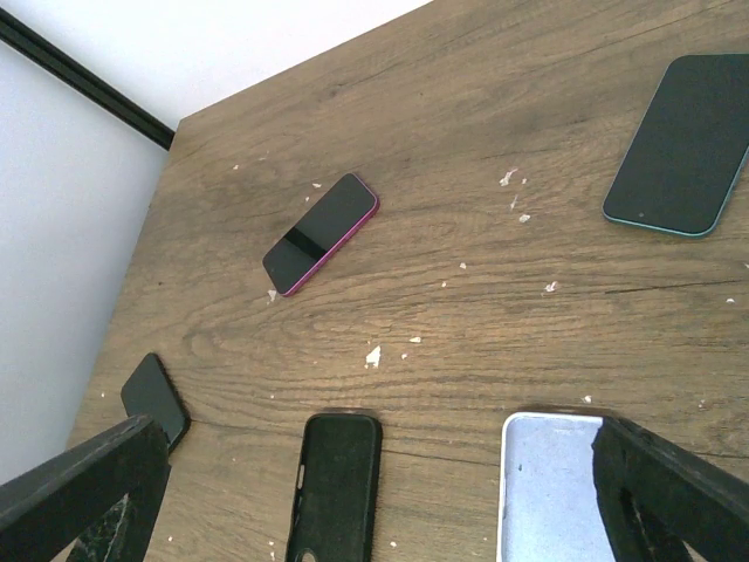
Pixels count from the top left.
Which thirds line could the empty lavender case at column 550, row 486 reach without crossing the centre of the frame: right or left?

right

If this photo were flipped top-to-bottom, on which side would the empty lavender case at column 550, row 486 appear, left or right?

right

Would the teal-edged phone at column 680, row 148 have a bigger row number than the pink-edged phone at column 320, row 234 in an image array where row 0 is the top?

no

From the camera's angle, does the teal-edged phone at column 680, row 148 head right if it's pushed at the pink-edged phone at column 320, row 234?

no

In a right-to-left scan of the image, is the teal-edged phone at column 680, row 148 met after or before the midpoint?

before

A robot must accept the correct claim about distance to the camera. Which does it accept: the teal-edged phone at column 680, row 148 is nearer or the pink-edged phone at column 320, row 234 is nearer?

the teal-edged phone is nearer

